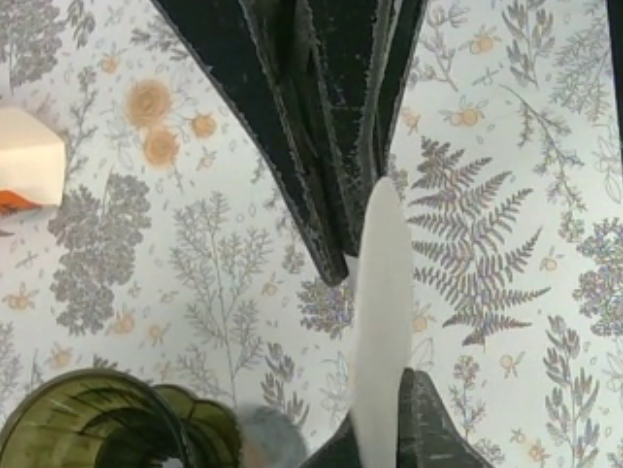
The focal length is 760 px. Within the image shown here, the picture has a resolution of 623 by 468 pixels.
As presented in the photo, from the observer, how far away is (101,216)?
2.064 feet

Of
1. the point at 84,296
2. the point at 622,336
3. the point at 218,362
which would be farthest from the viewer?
the point at 84,296

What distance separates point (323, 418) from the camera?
20.95 inches

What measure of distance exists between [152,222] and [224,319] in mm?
100

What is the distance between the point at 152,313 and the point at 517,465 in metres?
0.294

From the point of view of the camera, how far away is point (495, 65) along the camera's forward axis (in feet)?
1.832

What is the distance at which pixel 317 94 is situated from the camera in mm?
138

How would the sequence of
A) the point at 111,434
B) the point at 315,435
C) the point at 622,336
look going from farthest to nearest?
the point at 315,435, the point at 622,336, the point at 111,434

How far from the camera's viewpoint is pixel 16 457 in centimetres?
37.6

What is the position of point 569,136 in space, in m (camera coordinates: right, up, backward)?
(0.183, 0.069, -0.528)

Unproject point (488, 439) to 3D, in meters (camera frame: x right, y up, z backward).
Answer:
(0.119, -0.139, -0.495)

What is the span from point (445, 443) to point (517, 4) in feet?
1.709

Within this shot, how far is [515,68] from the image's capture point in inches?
21.76

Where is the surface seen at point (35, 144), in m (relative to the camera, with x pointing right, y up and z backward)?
(-0.221, 0.071, -0.653)

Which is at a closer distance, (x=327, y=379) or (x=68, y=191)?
(x=327, y=379)

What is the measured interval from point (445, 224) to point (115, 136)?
0.922 feet

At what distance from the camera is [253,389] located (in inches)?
21.87

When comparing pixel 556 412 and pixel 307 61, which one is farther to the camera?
pixel 556 412

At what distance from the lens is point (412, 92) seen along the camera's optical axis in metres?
0.574

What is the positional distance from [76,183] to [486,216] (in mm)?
331

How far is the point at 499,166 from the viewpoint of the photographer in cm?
53.8

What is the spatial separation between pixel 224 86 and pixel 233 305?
17.75 inches

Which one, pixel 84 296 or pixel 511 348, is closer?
pixel 511 348
